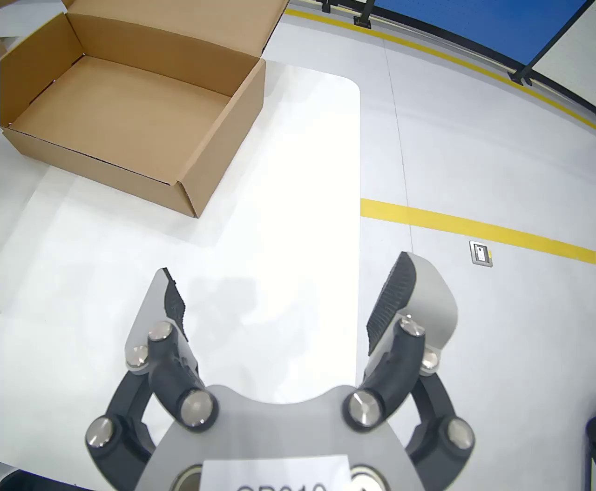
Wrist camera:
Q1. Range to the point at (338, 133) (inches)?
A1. It's 12.8 inches away.

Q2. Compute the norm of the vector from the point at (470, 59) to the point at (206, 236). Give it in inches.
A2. That's roughly 98.0 inches.

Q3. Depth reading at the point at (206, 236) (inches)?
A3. Its depth is about 9.9 inches.

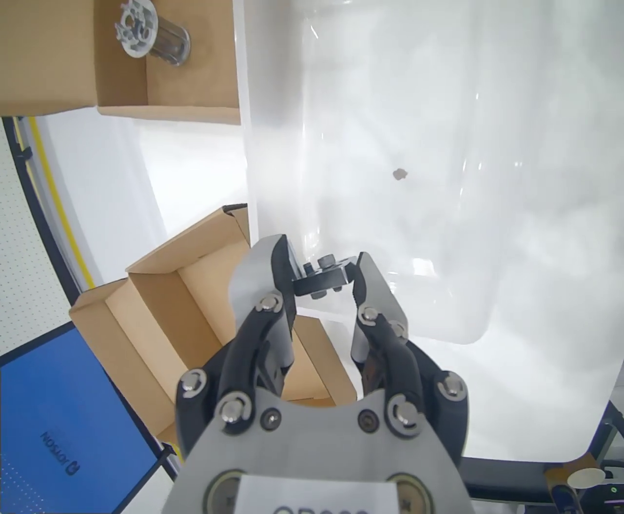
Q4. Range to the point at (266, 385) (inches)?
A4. It's 3.1 inches away.

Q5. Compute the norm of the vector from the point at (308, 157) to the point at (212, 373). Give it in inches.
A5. That's roughly 9.2 inches.

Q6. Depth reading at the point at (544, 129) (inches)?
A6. Its depth is about 7.2 inches.

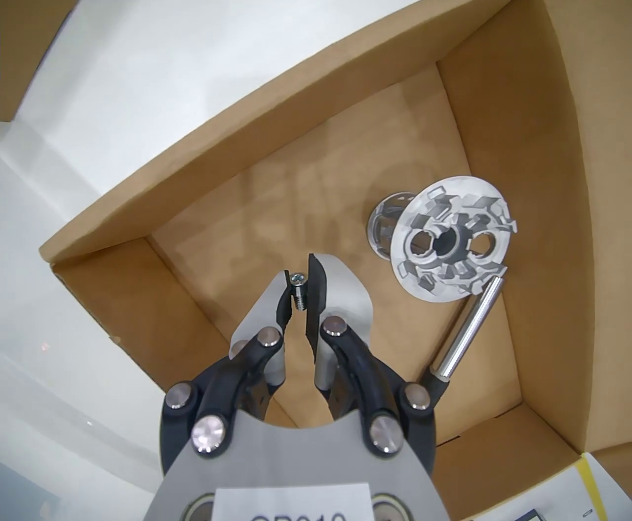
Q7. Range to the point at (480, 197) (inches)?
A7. It's 4.0 inches away.

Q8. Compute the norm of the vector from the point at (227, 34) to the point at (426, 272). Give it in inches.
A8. That's roughly 6.5 inches.

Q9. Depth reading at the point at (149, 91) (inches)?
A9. Its depth is about 5.0 inches.

